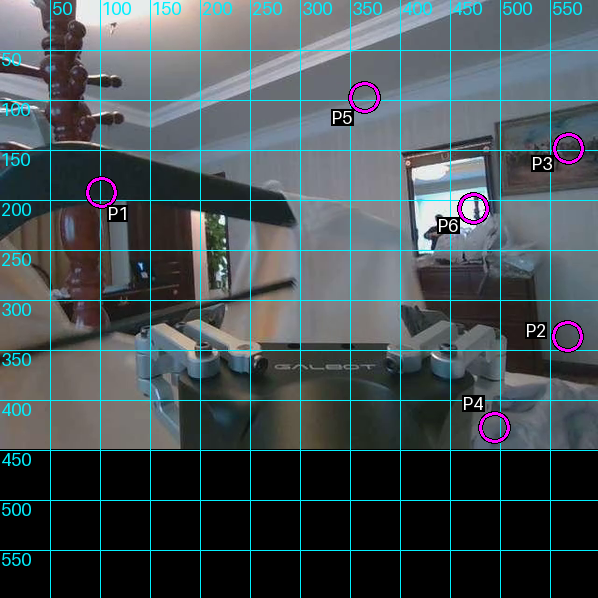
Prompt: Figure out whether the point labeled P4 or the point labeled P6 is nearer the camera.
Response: The point labeled P4.

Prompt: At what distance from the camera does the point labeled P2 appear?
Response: Roughly 2.72 m.

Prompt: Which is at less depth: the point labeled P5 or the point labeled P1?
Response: The point labeled P1.

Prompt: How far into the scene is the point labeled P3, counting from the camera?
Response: Roughly 2.71 m.

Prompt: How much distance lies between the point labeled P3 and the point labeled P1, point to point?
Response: Roughly 3.34 m.

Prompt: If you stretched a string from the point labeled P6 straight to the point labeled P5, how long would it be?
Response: Roughly 1.44 m.

